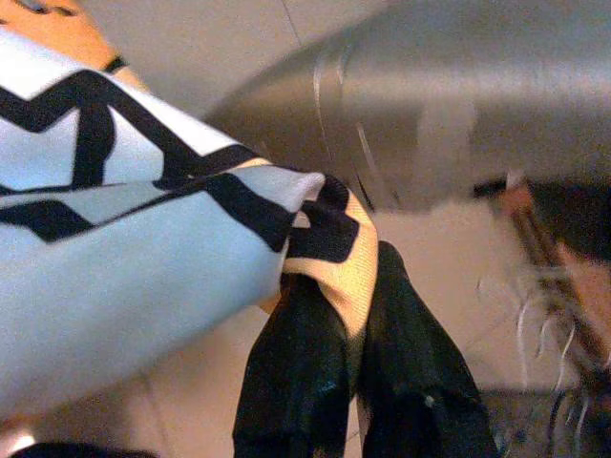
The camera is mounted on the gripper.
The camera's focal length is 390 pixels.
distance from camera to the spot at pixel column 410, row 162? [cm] Its depth is about 17.6 cm.
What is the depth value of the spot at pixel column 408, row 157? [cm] 17.5 cm from the camera.
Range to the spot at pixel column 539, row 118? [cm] Somewhere near 13.8 cm.
